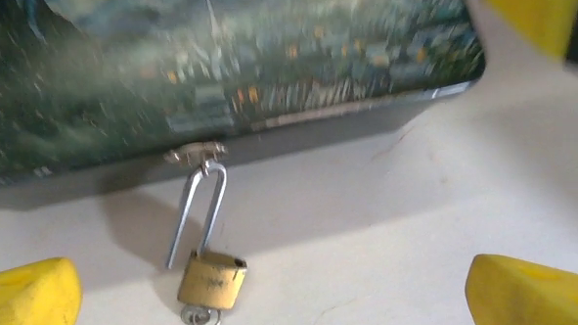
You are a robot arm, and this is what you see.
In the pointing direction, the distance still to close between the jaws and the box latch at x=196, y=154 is fifty-six millimetres.
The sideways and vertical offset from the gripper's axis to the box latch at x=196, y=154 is twenty-eight millimetres to the left and one millimetre up.
